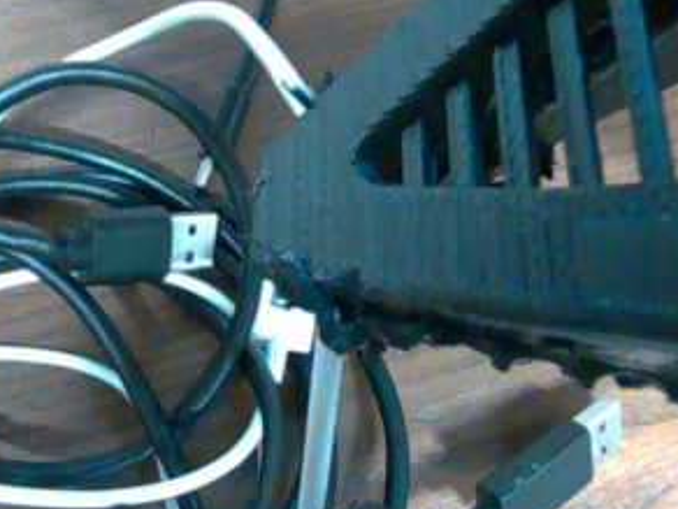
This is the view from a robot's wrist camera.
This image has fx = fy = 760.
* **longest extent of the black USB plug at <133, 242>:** 3cm
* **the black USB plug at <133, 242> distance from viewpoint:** 15cm
